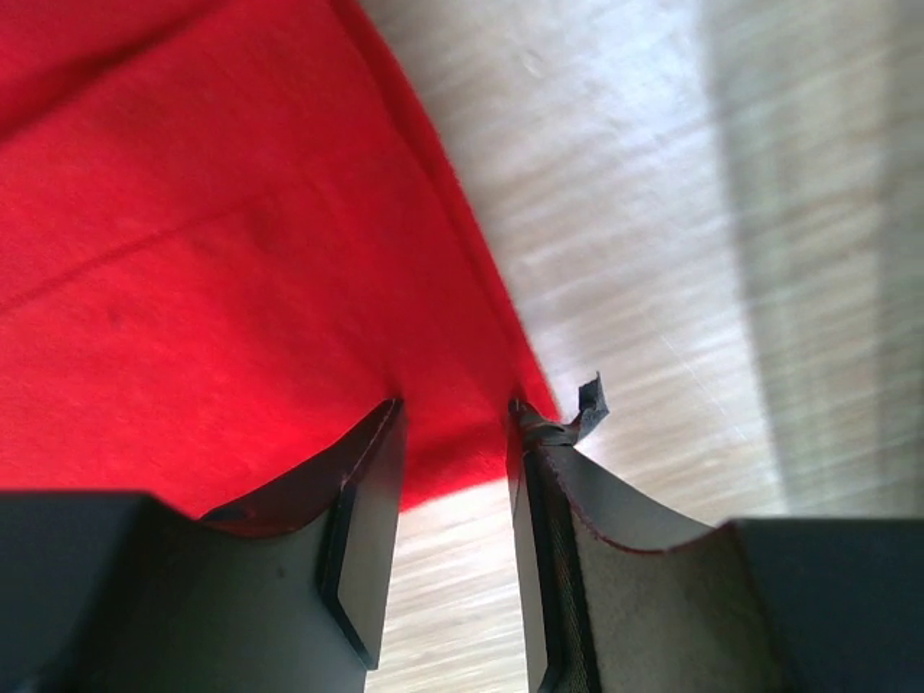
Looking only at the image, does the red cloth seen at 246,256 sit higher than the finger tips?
Yes.

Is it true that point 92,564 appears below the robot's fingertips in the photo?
Yes.

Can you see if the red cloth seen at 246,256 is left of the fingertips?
Yes.

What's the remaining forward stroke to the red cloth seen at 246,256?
11 mm.

